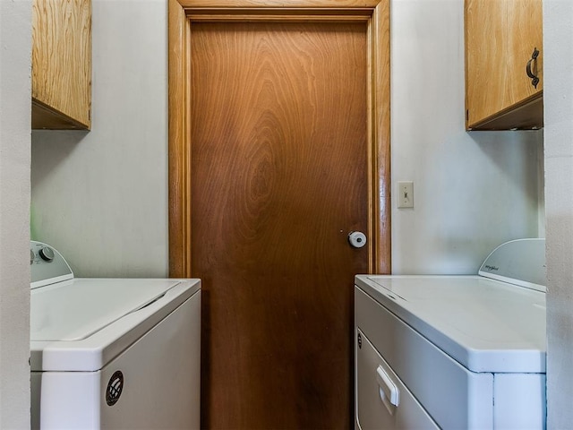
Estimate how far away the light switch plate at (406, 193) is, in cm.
127.8
